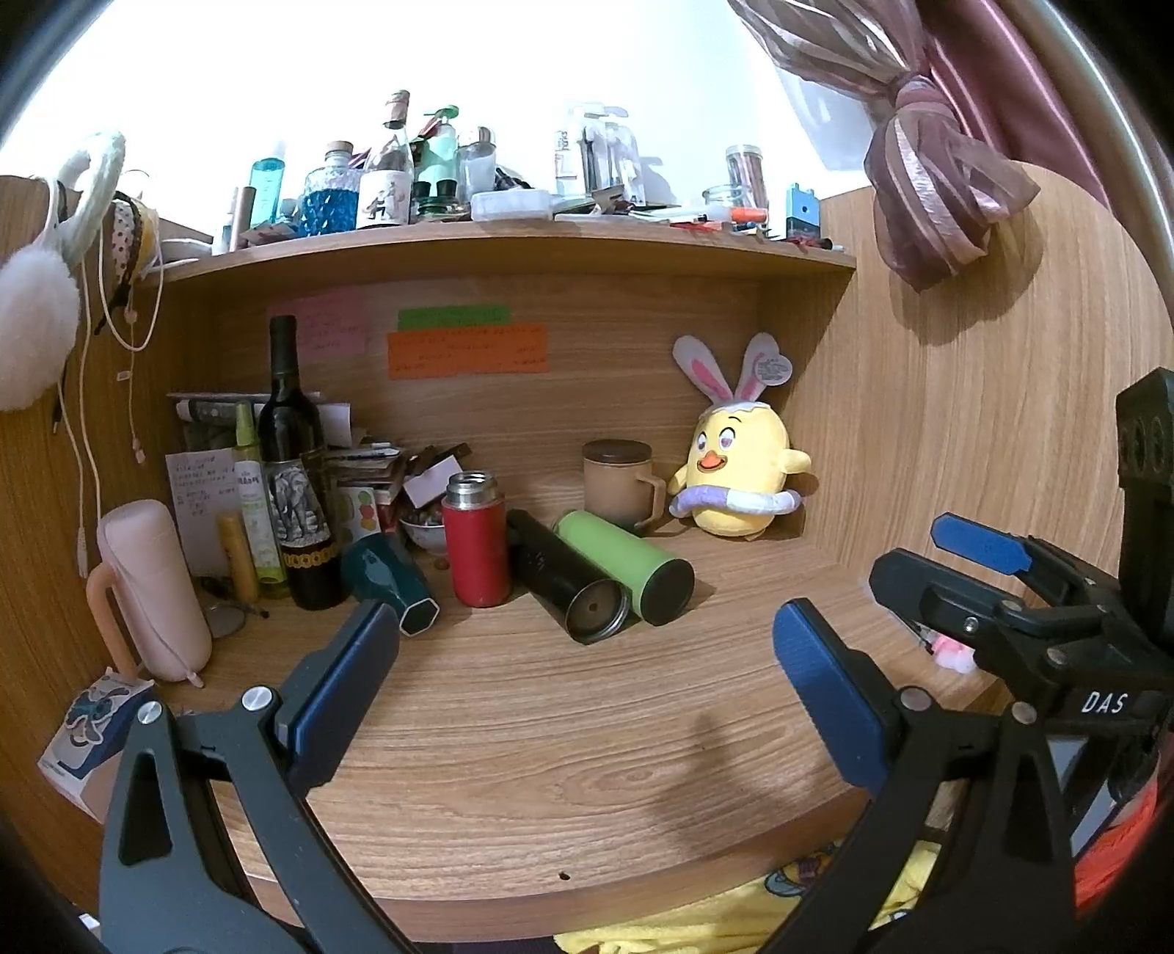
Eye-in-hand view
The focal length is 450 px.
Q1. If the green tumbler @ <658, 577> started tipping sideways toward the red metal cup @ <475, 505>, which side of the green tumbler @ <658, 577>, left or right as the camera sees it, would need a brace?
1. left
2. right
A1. 1.

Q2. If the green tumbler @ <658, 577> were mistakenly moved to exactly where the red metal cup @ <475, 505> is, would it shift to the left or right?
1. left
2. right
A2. 1.

